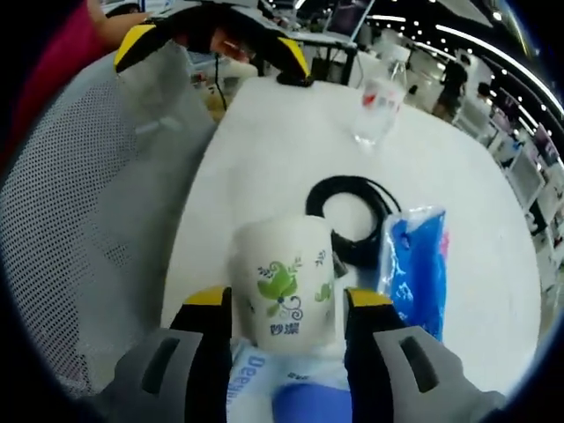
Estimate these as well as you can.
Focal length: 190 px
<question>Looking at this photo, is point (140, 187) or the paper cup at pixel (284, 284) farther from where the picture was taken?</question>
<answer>point (140, 187)</answer>
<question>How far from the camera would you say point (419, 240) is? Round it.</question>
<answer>approximately 14 cm</answer>
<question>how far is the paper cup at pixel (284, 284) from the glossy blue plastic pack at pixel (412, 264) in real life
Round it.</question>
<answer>approximately 12 cm</answer>
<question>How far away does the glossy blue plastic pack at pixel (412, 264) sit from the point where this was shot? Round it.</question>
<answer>approximately 13 cm</answer>
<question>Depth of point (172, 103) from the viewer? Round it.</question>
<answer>approximately 18 cm</answer>
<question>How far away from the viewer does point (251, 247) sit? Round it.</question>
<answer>approximately 11 cm</answer>
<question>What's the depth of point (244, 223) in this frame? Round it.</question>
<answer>approximately 18 cm</answer>
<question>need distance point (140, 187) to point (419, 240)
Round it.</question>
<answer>approximately 27 cm</answer>
